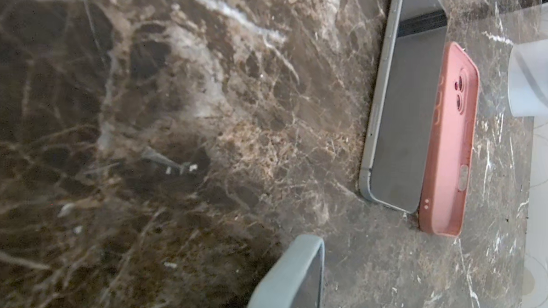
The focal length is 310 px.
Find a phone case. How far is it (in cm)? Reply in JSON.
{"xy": [449, 158], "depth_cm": 27.6}
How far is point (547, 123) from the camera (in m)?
0.610
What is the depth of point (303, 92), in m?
0.149
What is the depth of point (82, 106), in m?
0.088
